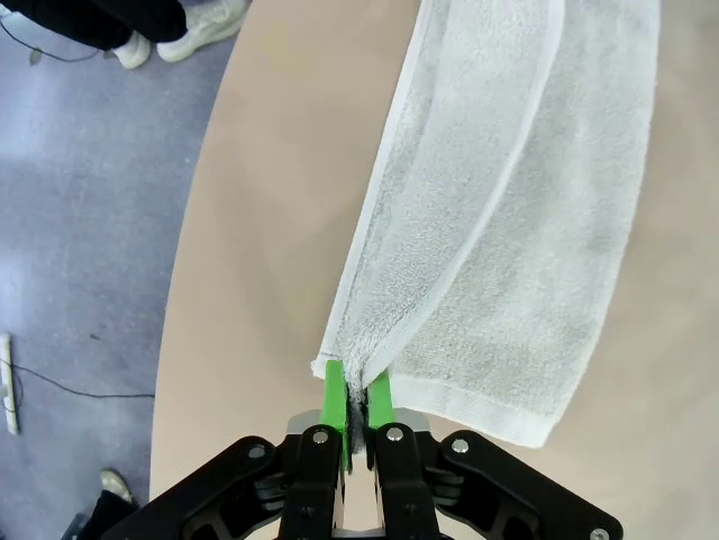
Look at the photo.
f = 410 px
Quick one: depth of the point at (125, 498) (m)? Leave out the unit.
1.25
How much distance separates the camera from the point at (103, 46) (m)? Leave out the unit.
0.90
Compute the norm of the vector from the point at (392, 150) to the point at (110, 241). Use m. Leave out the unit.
1.23
